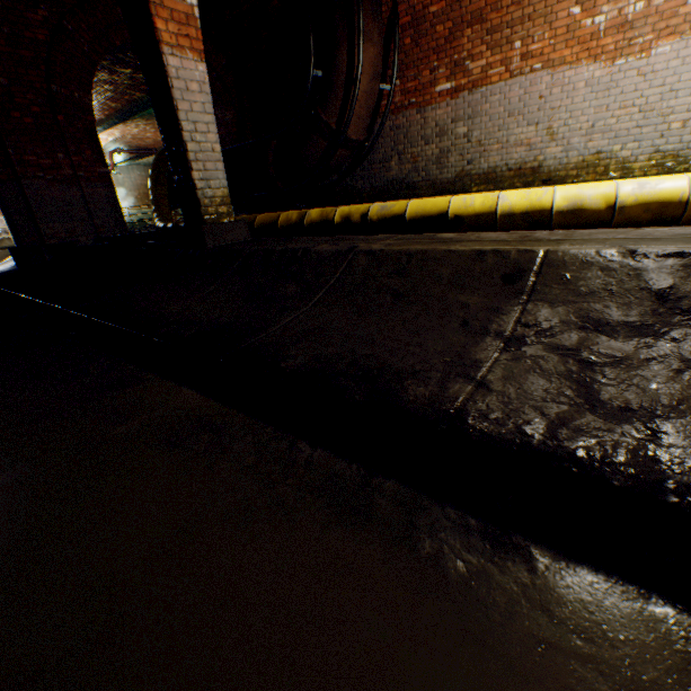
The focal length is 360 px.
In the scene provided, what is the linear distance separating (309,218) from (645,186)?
3.53 meters

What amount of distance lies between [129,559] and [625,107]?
7.43m

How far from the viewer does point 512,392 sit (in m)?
1.27

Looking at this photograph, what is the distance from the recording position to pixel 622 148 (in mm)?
5340

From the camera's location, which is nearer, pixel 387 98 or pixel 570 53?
pixel 570 53

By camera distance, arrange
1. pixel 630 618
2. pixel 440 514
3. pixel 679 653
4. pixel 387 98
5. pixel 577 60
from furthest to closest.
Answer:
pixel 387 98
pixel 577 60
pixel 440 514
pixel 630 618
pixel 679 653

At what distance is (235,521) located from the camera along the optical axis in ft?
3.46

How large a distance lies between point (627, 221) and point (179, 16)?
4647 millimetres

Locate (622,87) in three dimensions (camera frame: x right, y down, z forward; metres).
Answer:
(3.98, -3.69, 5.11)

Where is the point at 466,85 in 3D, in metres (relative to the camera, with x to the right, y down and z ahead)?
(2.12, -4.56, 6.30)

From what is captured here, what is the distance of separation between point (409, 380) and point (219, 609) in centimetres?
94

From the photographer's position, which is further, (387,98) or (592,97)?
(387,98)

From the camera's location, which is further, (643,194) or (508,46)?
(508,46)

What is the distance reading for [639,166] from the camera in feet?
17.4

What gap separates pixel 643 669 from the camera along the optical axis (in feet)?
2.11

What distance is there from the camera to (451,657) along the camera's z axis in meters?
0.69

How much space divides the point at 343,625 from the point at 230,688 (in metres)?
0.23

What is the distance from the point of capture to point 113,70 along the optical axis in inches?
417

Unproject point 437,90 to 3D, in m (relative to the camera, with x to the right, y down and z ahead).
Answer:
(1.71, -4.67, 6.60)

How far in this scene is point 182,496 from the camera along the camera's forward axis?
1.17 meters

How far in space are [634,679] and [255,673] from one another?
0.69 metres

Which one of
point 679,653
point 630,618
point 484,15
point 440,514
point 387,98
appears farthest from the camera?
point 387,98

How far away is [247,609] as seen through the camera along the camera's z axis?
0.82 meters
